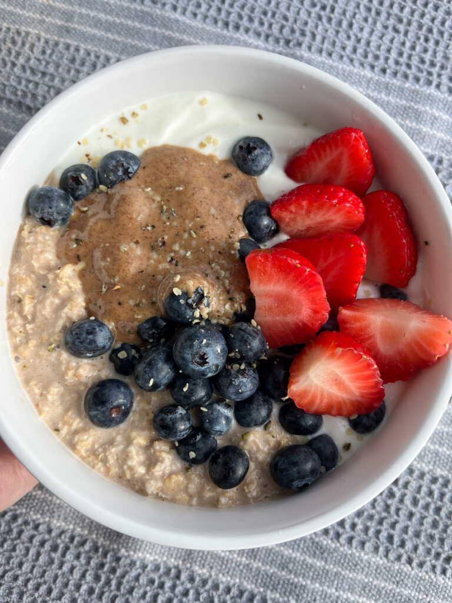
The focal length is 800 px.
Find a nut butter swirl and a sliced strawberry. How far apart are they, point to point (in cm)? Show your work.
Nut butter swirl: at (162, 237), depth ≈ 24.6 cm
Sliced strawberry: at (286, 296), depth ≈ 23.6 cm
Gap across the image ≈ 4.2 cm
Depth gap = 24.6 - 23.6 = 1.0 cm
Total distance = sqrt(gap across the image^2 + depth gap^2) = sqrt(4.2^2 + 1.0^2) = 4.3 cm
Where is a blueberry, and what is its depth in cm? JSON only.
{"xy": [200, 351], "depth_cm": 22.6}
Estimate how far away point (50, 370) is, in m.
0.240
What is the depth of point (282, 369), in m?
0.242
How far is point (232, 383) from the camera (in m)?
0.232
